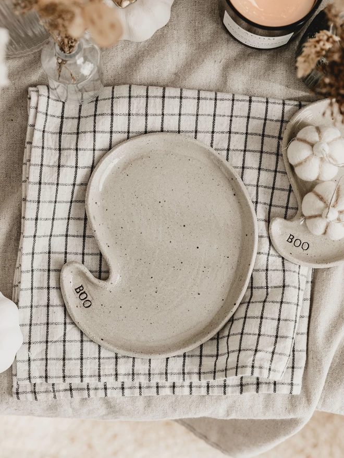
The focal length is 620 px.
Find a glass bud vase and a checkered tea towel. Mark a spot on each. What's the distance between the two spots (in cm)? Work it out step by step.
Glass bud vase: pixel (73, 71), depth ≈ 50.1 cm
Checkered tea towel: pixel (71, 237), depth ≈ 53.7 cm
Offset across the image ≈ 13.5 cm
Depth offset = 53.7 - 50.1 = 3.6 cm
Distance = √(offset across the image² + depth offset²) = √(13.5² + 3.6²) = 14.0 cm
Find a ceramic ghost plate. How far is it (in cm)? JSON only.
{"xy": [162, 247], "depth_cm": 54.1}
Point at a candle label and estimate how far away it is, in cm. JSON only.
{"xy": [253, 37], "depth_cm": 51.7}
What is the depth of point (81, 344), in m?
0.533
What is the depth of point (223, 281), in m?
0.541
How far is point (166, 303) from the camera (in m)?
0.539
